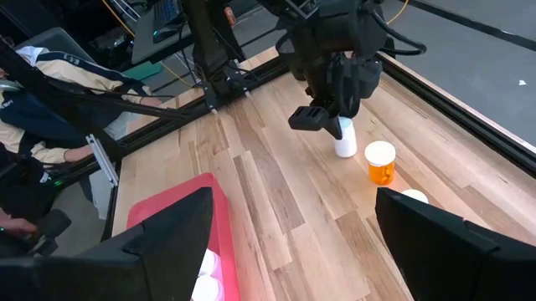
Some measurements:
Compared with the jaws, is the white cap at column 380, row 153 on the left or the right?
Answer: Right.
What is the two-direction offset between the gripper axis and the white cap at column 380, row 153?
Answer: Right: 15.5 centimetres and down: 9.5 centimetres.
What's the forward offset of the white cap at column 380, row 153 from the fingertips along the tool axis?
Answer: 29.4 centimetres.
